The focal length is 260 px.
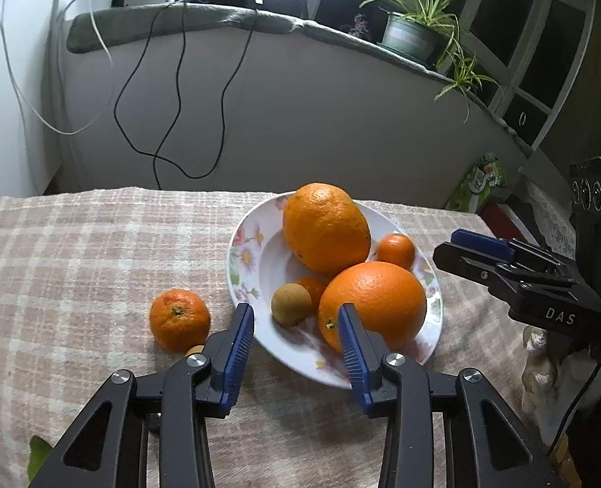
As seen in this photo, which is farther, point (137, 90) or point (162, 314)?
point (137, 90)

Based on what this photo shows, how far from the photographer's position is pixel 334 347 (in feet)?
0.502

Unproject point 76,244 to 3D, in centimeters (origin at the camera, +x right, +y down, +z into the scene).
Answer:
(-19.2, 0.1, 16.6)

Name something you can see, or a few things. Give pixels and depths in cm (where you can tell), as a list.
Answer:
- plate (245, 254): 18.3 cm
- worktop (67, 267)

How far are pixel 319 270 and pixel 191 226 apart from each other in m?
0.122

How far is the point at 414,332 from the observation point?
0.149 metres

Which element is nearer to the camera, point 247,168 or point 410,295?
point 410,295

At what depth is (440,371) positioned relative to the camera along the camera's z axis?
188 mm

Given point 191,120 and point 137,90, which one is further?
point 191,120

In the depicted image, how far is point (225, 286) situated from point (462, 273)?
16.9 centimetres

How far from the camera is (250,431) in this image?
0.418 ft

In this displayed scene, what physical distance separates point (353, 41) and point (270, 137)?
27.0 cm

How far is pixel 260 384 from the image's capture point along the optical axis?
15.1 centimetres

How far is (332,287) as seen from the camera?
0.512 ft

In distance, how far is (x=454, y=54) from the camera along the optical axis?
0.368 m

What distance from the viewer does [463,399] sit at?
0.181ft

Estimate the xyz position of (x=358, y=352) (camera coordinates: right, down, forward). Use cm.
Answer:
(2.0, 3.7, 8.4)

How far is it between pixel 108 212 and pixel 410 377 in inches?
10.26
